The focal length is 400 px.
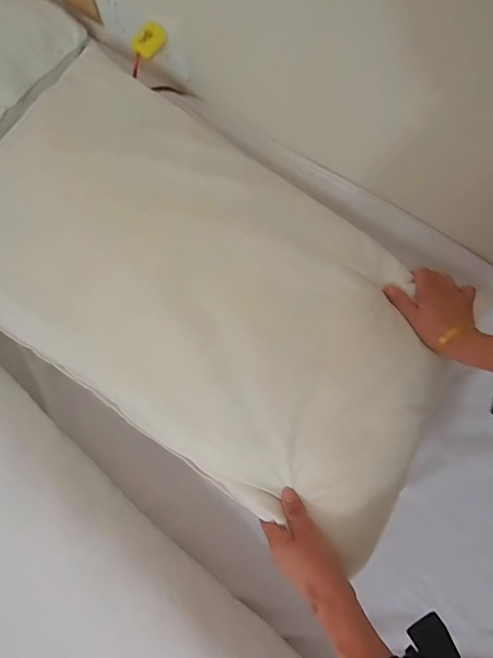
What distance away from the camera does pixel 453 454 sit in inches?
21.19

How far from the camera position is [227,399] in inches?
16.48

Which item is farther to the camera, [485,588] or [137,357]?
[485,588]

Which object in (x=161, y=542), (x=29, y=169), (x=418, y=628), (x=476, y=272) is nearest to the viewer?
(x=418, y=628)

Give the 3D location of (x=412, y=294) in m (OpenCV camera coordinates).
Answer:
(0.204, -0.043, 0.489)

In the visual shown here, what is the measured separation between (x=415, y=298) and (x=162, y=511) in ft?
1.366

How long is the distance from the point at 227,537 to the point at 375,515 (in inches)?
8.23

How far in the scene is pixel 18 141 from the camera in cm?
52.2

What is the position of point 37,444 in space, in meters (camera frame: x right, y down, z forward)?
(-0.243, 0.135, 0.462)

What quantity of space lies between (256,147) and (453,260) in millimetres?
339

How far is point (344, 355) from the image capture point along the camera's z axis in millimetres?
440

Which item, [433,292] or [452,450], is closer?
[433,292]

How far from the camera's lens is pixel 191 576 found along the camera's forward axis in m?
0.450

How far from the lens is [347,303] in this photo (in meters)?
0.462

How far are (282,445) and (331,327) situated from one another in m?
0.141

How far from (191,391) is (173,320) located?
8.1 cm

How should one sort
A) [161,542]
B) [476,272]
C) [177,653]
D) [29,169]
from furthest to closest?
[476,272]
[29,169]
[161,542]
[177,653]

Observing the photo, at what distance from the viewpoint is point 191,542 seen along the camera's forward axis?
1.650 ft

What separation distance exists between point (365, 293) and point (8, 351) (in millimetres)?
475

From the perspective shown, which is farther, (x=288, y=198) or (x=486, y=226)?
(x=486, y=226)

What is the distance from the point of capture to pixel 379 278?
493 millimetres

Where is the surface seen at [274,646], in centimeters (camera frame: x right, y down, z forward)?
(3.1, 34.8, 43.6)

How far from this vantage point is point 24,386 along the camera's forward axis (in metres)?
0.521
